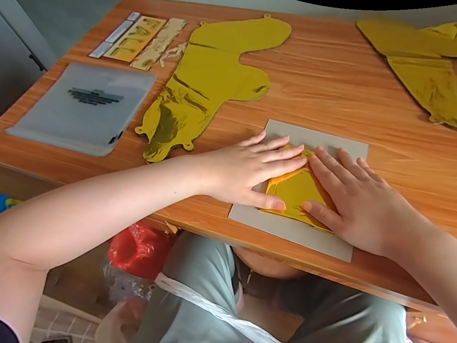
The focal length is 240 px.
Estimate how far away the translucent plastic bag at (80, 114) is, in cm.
46.0
